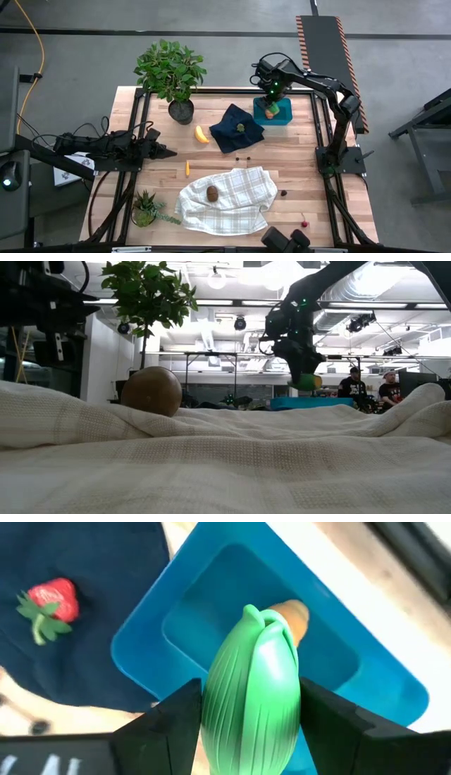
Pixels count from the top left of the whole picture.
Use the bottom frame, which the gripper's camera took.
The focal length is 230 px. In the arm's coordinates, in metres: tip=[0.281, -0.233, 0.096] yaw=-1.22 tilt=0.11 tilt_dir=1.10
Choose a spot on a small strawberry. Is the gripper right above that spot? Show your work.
Small strawberry: pixel (46, 602)
Going straight down, the gripper lands at: (251, 688)
Error right in the picture ≈ -0.150 m
Error up in the picture ≈ 0.035 m
Picture right, in the arm's axes = (cos(yaw), sin(yaw)) = (cos(-1.22), sin(-1.22)) = (0.344, -0.939)
Picture up, in the arm's axes = (-sin(yaw), cos(yaw)) = (0.939, 0.344)
Move = error right * picture right + error up * picture up = -0.150 * (0.344, -0.939) + 0.035 * (0.939, 0.344) = (-0.019, 0.153) m
Goal = tip + move = (0.281, -0.233) + (-0.019, 0.153) = (0.262, -0.080) m
Length of the move = sqrt((-0.019)^2 + 0.153^2) = 0.154 m
Lined up (within 0.02 m)? 0.154 >= 0.02, so no
